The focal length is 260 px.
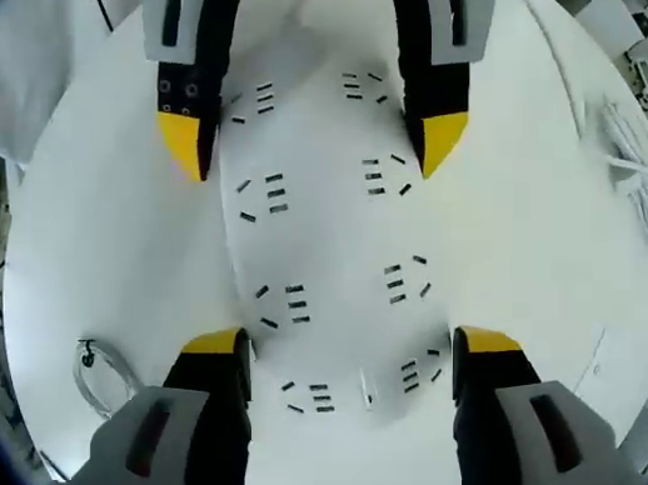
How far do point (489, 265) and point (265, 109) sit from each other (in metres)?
0.15

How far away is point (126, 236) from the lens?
0.13 m

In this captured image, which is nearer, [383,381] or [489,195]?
[383,381]

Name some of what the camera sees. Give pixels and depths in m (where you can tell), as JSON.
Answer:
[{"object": "cable coil", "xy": [101, 376]}, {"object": "strip", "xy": [333, 258], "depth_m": 0.104}]

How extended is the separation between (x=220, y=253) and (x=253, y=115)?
0.07 m

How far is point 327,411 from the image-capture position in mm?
100

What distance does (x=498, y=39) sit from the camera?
13.7 cm

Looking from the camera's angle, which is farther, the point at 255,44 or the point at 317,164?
the point at 255,44

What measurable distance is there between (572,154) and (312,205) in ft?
0.71

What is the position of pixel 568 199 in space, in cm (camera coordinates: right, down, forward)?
(18.5, -2.8, 13.5)

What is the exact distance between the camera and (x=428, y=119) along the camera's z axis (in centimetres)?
8.9

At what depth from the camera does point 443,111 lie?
0.09 metres

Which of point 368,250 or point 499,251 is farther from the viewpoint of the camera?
point 499,251

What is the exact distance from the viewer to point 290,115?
10.8cm

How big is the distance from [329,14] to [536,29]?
0.23 metres

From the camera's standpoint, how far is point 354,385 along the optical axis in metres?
0.10

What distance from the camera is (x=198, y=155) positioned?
0.10 metres

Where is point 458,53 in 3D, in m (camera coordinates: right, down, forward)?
(0.044, -0.063, 0.063)
